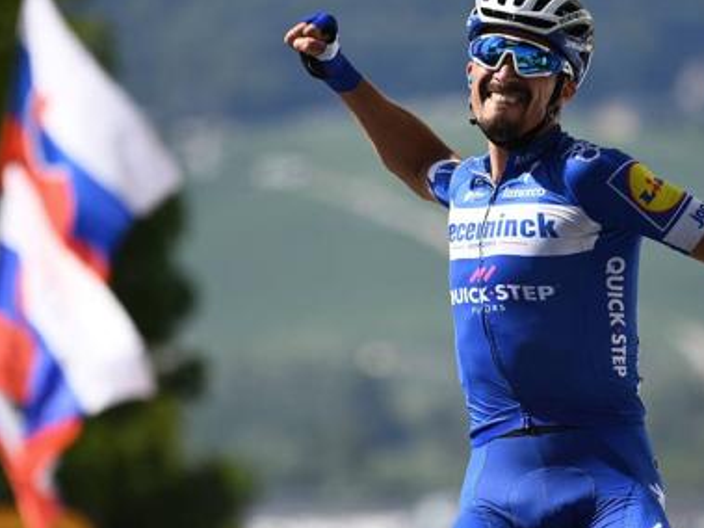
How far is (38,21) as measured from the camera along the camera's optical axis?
86.5ft

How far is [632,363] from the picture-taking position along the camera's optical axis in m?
11.5

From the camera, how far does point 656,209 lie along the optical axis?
1119 cm

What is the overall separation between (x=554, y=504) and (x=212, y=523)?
163ft

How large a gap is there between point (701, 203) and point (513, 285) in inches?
28.5

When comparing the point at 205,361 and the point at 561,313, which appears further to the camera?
the point at 205,361

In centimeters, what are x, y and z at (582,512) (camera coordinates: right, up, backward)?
(80, -86, -1143)

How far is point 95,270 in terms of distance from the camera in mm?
24073

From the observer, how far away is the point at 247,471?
7640 cm

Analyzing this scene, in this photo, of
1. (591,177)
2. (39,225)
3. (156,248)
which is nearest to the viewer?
(591,177)

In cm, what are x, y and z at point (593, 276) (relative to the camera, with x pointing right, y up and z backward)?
(84, -4, -1138)

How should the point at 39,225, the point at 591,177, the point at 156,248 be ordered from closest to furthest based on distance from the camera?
1. the point at 591,177
2. the point at 39,225
3. the point at 156,248

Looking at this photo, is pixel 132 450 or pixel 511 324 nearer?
pixel 511 324

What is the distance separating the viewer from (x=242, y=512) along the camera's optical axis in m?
66.7

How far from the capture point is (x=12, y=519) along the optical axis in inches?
1554

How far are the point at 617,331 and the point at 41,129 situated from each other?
1462 centimetres

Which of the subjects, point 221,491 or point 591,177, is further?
point 221,491

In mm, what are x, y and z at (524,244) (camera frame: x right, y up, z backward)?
(598, 68, -11406)

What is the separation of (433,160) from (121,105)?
12.8 m

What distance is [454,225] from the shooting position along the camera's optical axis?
38.6ft

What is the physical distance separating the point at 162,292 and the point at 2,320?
3140cm

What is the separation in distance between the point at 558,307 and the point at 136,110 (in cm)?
1506

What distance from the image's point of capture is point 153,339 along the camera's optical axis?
185 ft
